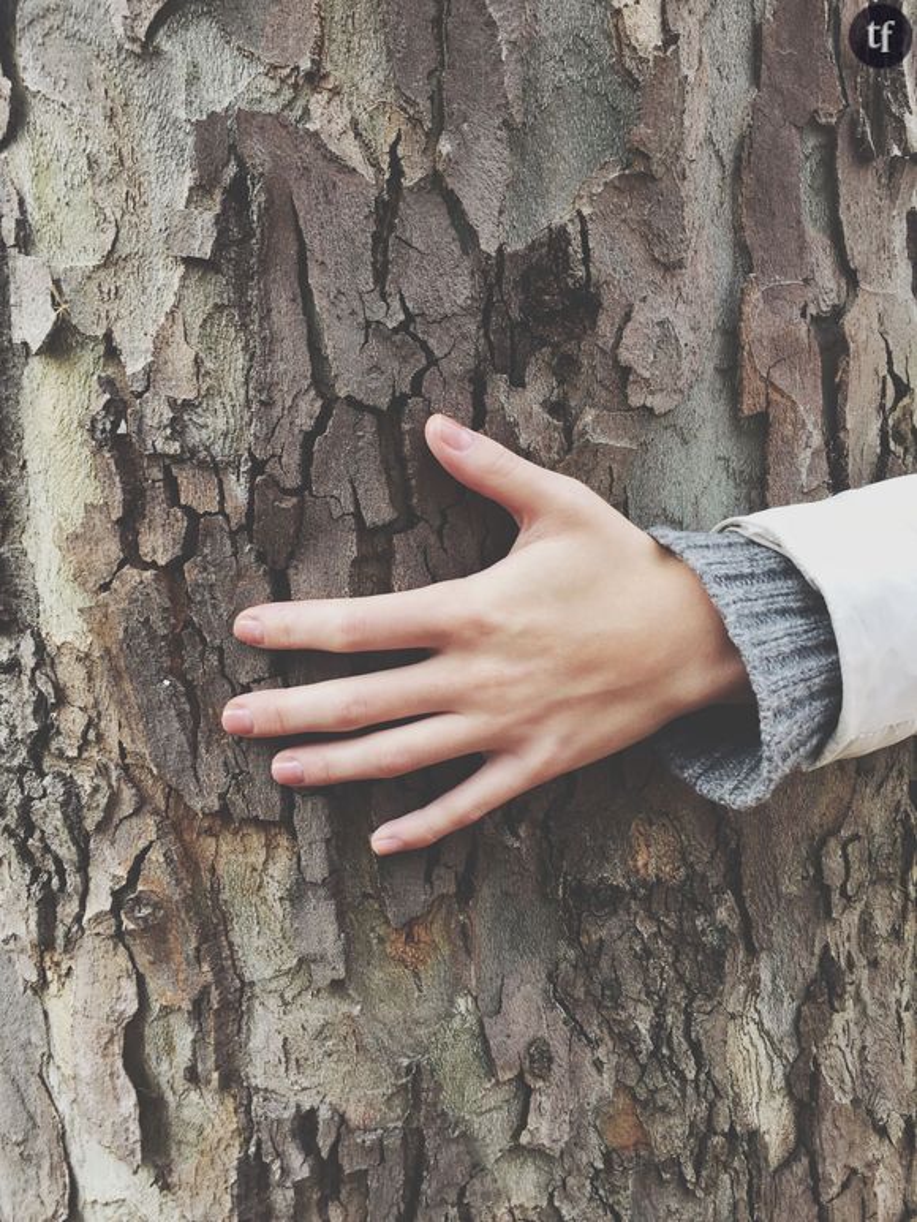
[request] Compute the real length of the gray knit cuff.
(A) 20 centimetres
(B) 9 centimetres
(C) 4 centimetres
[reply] B
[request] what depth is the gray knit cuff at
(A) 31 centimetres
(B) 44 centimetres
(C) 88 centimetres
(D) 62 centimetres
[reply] B
